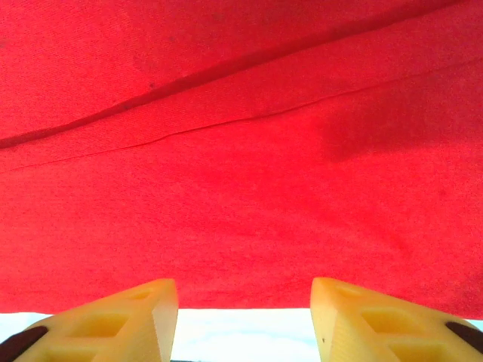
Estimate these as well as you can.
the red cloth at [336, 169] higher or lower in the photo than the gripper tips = higher
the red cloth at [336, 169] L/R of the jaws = right
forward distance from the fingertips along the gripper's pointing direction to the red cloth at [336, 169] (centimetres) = 4.4
